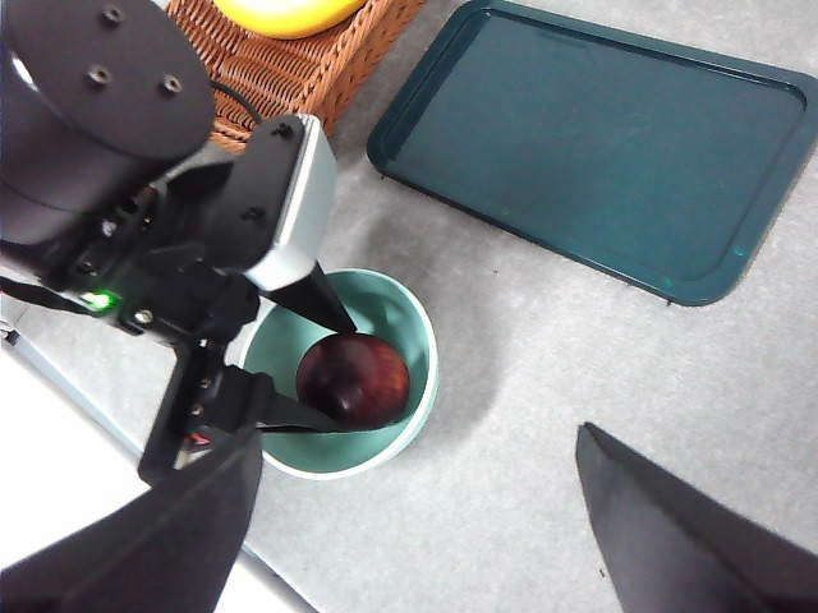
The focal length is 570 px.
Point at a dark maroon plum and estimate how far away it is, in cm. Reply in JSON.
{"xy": [350, 377], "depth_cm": 30.8}
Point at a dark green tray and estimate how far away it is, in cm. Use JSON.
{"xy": [640, 156], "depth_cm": 36.6}
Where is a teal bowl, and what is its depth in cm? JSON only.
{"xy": [385, 309], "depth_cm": 35.2}
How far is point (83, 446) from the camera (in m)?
0.418
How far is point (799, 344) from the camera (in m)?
0.304
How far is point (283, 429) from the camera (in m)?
0.291
